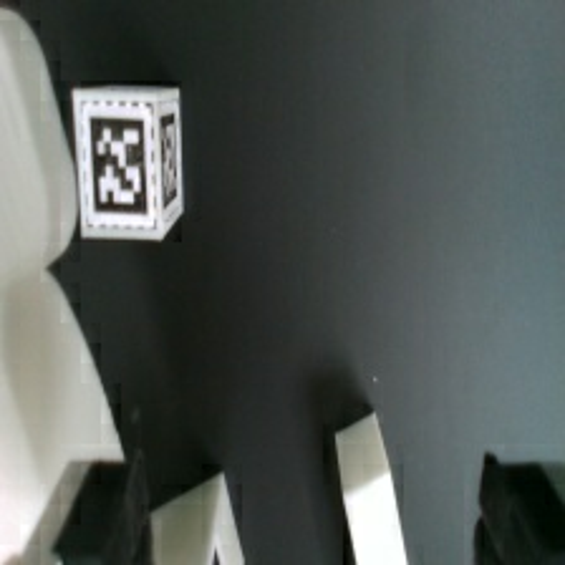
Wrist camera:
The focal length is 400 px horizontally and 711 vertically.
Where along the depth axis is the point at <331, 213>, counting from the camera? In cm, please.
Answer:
The point at <331, 213> has a depth from the camera of 17.9 cm.
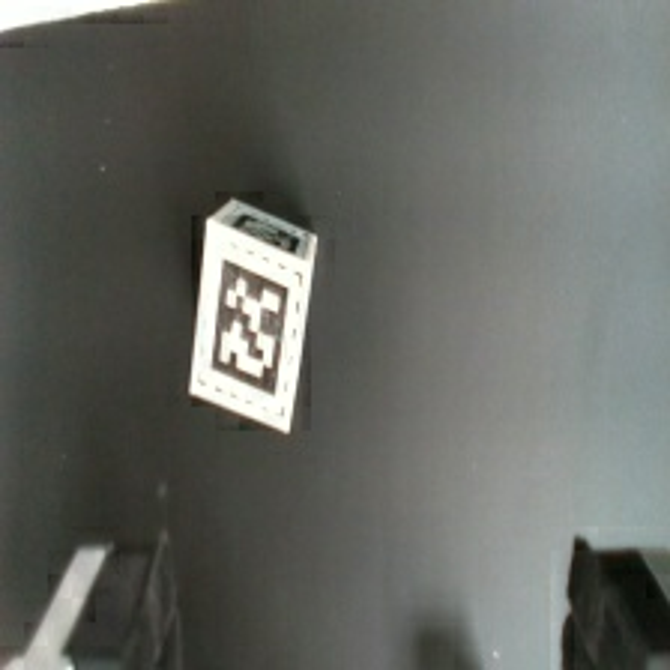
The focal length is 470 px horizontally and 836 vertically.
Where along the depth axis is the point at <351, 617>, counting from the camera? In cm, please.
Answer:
The point at <351, 617> has a depth from the camera of 18.6 cm.
